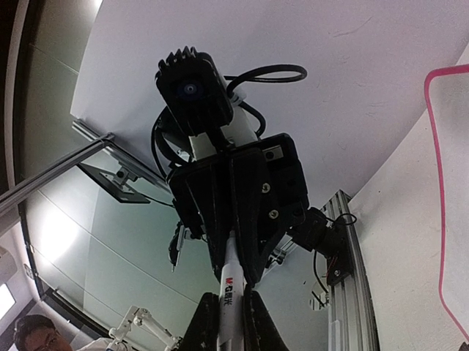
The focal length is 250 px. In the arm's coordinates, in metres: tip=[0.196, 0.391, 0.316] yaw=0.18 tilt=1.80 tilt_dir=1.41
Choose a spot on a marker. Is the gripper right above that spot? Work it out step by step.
Marker: at (233, 281)
Where the gripper would land: (235, 300)
Error right in the image ≈ 0.005 m
Error up in the image ≈ 0.005 m
Image right, in the arm's axes = (cos(yaw), sin(yaw)) = (cos(0.18), sin(0.18)) = (0.984, 0.179)
Image up, in the arm's axes = (-sin(yaw), cos(yaw)) = (-0.179, 0.984)
Move = error right * image right + error up * image up = 0.005 * (0.984, 0.179) + 0.005 * (-0.179, 0.984) = (0.004, 0.006) m
Target = tip + move = (0.196, 0.391) + (0.004, 0.006) = (0.200, 0.397) m
Distance to move = sqrt(0.004^2 + 0.006^2) = 0.007 m
Lined up (within 0.02 m)? 0.007 < 0.02, so yes
